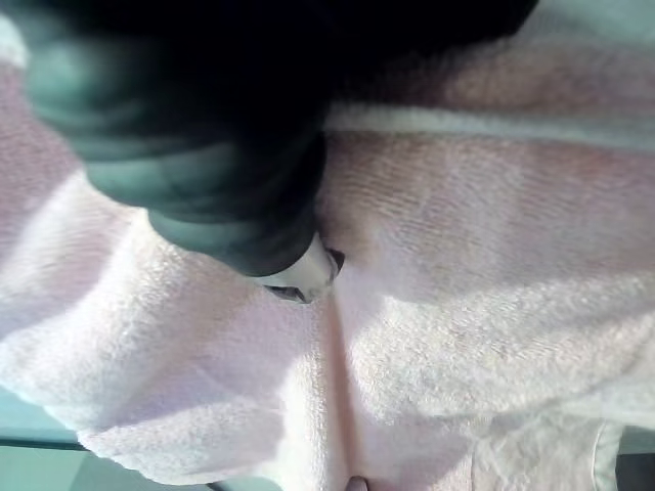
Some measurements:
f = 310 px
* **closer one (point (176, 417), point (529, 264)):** Point (529, 264)
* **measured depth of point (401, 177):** 3.5 in
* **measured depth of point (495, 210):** 3.6 in
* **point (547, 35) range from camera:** 3.0 in
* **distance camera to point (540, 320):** 4.2 in
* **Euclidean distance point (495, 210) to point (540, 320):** 1.8 in
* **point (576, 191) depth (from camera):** 3.7 in
